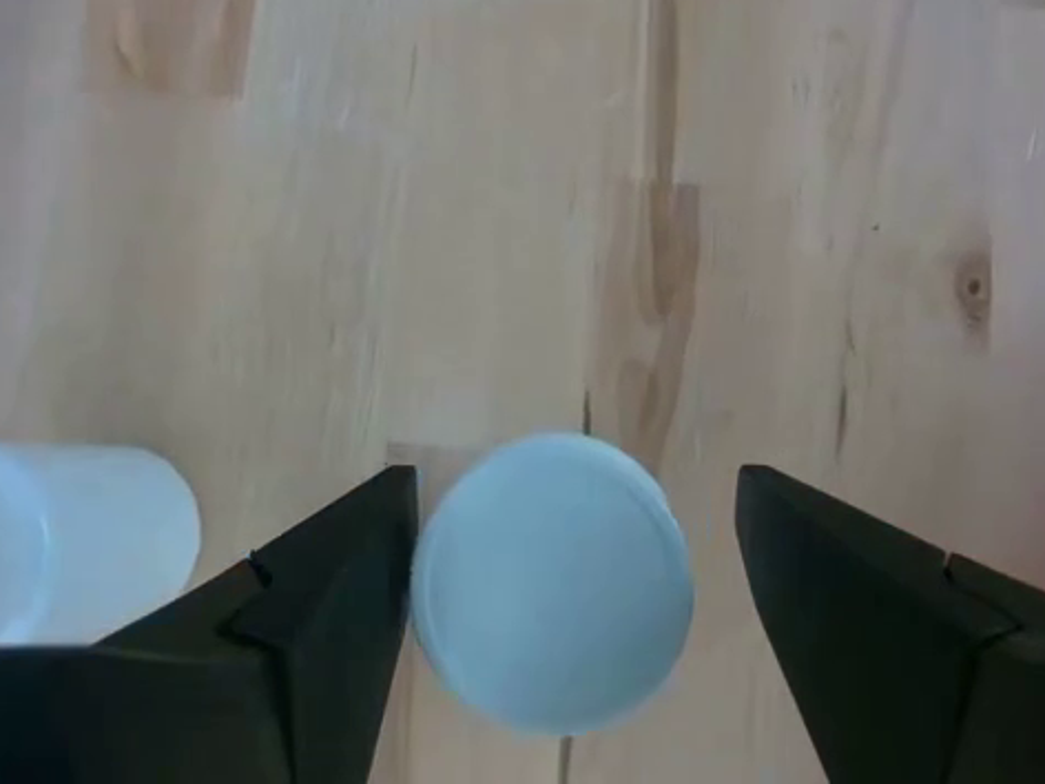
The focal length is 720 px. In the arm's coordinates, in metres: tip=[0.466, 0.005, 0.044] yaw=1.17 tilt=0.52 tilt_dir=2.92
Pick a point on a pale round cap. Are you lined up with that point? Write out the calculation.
Pale round cap: pixel (552, 576)
Going straight down, the gripper lands at: (595, 502)
Offset right in the picture: about -0.006 m
Offset up in the picture: about -0.009 m
Picture right, in the arm's axes = (cos(yaw), sin(yaw)) = (cos(1.17), sin(1.17)) = (0.390, 0.921)
Picture up, in the arm's axes = (-sin(yaw), cos(yaw)) = (-0.921, 0.390)
Move = offset right * picture right + offset up * picture up = -0.006 * (0.390, 0.921) + (-0.009) * (-0.921, 0.390) = (0.006, -0.009) m
Goal = tip + move = (0.466, 0.005) + (0.006, -0.009) = (0.472, -0.004) m
Distance to move = sqrt(0.006^2 + (-0.009)^2) = 0.011 m
Lined up (within 0.02 m)? 0.011 < 0.02, so yes
